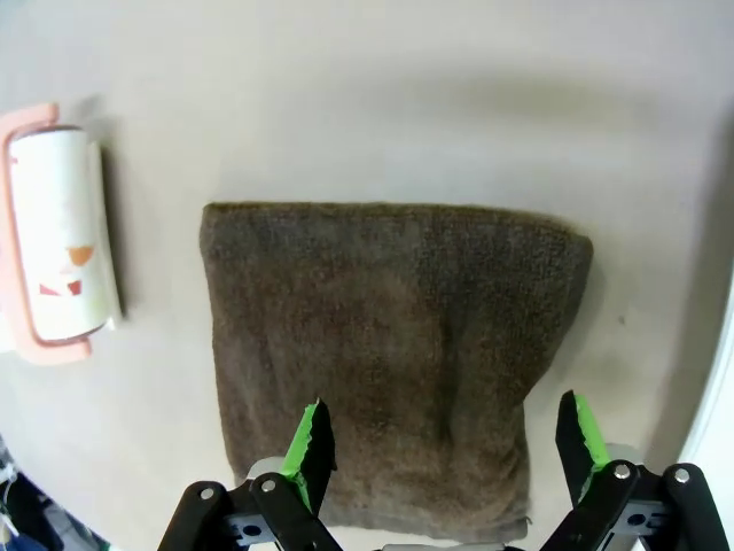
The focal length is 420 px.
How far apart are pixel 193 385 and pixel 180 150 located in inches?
4.95

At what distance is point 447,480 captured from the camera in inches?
6.46

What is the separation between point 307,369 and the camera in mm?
174

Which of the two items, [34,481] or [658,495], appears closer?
[658,495]

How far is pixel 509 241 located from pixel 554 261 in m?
0.02

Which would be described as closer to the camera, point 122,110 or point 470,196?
point 470,196

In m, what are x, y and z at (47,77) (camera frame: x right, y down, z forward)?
(-0.211, -0.142, 0.198)

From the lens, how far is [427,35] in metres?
0.13

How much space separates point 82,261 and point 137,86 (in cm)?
9.2

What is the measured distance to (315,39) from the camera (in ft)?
0.47

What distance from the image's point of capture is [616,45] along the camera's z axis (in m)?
0.11

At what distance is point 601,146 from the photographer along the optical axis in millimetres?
120

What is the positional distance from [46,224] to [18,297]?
0.133 ft

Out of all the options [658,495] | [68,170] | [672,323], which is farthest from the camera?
[68,170]

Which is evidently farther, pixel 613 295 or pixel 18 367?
pixel 18 367

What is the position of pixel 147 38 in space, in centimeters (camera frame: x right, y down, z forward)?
(-10.8, -12.6, 16.5)

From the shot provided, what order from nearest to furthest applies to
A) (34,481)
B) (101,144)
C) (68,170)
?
1. (68,170)
2. (101,144)
3. (34,481)

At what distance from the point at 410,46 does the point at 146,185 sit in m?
0.14

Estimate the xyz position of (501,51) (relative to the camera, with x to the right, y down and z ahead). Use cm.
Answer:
(4.8, -8.1, 12.2)

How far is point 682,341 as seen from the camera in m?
0.13

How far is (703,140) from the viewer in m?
0.10

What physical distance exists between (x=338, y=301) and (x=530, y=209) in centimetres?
7.9

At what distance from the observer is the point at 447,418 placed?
6.18 inches
